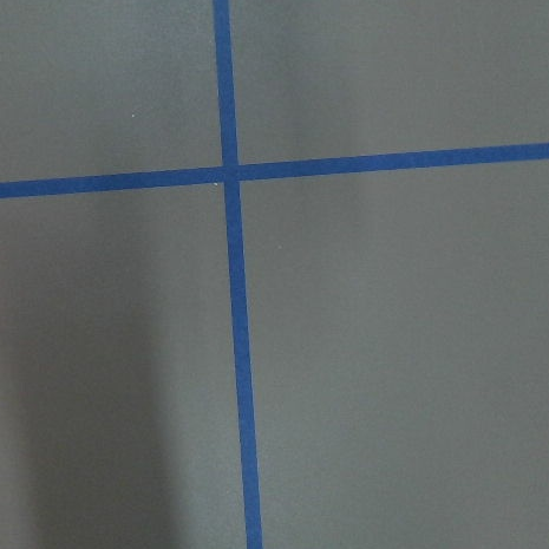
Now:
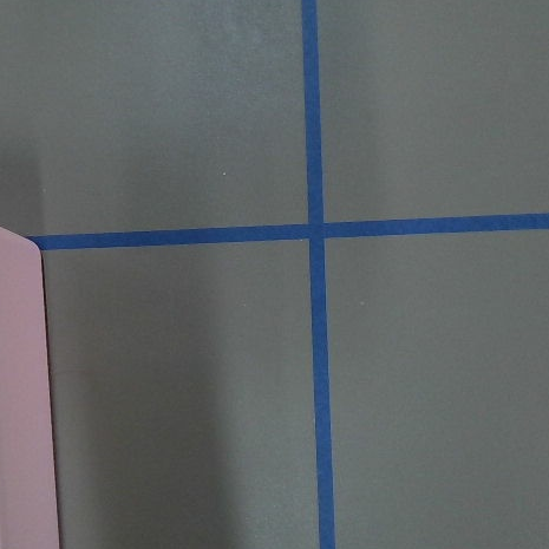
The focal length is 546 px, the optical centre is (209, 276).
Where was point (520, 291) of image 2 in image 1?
[437, 229]
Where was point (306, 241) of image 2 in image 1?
[220, 184]
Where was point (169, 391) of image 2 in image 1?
[83, 347]
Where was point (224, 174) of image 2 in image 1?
[134, 116]
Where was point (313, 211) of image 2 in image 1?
[227, 154]
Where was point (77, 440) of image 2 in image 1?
out of view
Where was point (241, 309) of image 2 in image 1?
[156, 259]
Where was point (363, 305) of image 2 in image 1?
[280, 249]
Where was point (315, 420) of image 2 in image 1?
[236, 370]
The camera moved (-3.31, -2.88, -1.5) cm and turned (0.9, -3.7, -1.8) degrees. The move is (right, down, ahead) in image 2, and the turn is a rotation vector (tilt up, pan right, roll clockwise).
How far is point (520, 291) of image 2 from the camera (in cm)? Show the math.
Match in image 1: (437, 229)
Lens distortion: small
With the camera's turn undone = (437, 229) rotated by (-0.9, 3.7, 1.8) degrees = (481, 244)
Disparity in y = 244 - 291 = -47 px
Pixels from centre = 244 - 276 = -32 px
Depth = (focal length * move down - pixels from centre * move ahead) / disparity = (546 * (-2.88) - (-32) * (-1.5)) / (-47) = (-1572.48 - 48) / (-47) = -1620.48 / (-47) = 34.5 cm
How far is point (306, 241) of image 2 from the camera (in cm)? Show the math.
Match in image 1: (220, 184)
Lens distortion: small
With the camera's turn undone = (220, 184) rotated by (-0.9, 3.7, 1.8) degrees = (258, 193)
Disparity in x = 258 - 306 = -48 px
Pixels from centre = 258 - 209 = 49 px
Depth = (focal length * move right - pixels from centre * move ahead) / disparity = (546 * (-3.31) - 49 * (-1.5)) / (-48) = (-1807.26 - (-73.5)) / (-48) = -1733.76 / (-48) = 36.1 cm
